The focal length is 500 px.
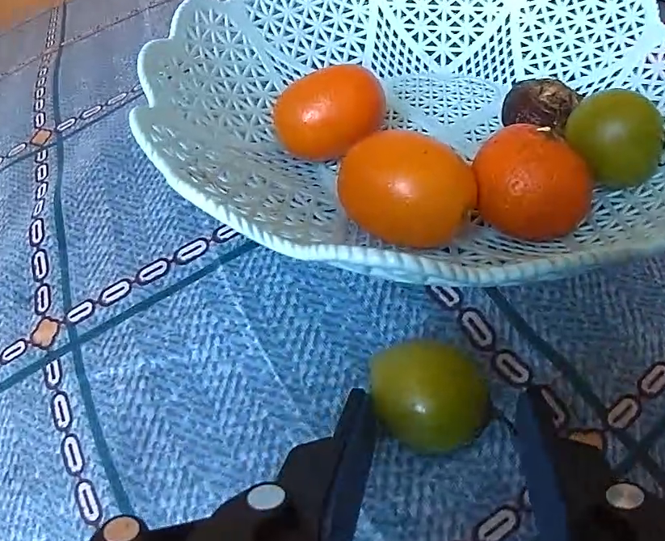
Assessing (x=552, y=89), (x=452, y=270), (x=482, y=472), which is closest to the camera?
(x=452, y=270)

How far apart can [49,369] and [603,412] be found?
17.4cm

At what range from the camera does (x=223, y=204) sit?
103 millimetres

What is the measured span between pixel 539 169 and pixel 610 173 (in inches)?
1.22

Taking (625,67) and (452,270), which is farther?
(625,67)

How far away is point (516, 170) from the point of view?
132 millimetres

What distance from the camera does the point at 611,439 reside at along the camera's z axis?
11.1 cm

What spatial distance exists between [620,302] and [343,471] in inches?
4.02

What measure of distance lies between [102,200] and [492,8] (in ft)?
0.661

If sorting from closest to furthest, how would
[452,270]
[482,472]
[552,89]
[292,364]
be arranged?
1. [452,270]
2. [482,472]
3. [292,364]
4. [552,89]

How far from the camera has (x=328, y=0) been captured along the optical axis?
21.5 cm

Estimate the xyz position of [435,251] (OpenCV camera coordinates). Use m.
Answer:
(0.031, -0.006, 0.147)

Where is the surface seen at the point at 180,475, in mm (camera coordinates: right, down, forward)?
(-44, 55, 125)

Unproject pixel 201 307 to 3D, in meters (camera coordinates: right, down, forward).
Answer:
(-0.043, 0.012, 0.156)

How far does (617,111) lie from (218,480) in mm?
162

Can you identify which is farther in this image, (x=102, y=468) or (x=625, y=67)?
(x=625, y=67)

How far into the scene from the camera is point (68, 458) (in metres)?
0.129

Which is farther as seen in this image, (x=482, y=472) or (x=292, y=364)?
(x=292, y=364)

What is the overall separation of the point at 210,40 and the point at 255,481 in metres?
0.159

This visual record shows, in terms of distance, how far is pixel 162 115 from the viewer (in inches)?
5.53

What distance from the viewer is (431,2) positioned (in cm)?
22.1

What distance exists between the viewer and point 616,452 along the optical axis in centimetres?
10.8

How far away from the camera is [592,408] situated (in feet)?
0.385
